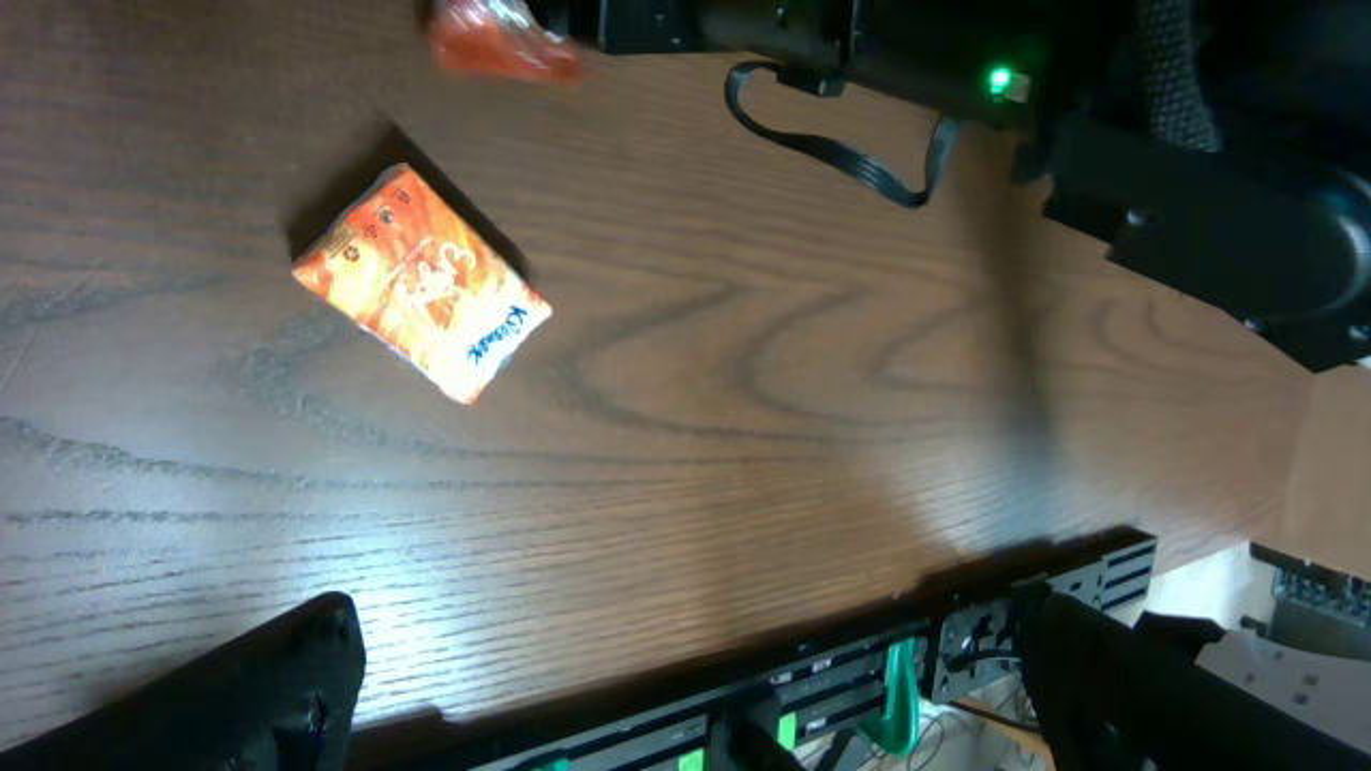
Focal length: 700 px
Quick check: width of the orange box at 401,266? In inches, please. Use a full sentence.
In reality, the orange box at 401,266 is 1.9 in wide.
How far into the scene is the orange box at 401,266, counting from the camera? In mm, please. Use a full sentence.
The depth of the orange box at 401,266 is 232 mm.
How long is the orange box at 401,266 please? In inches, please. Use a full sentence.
In real life, the orange box at 401,266 is about 2.9 in long.
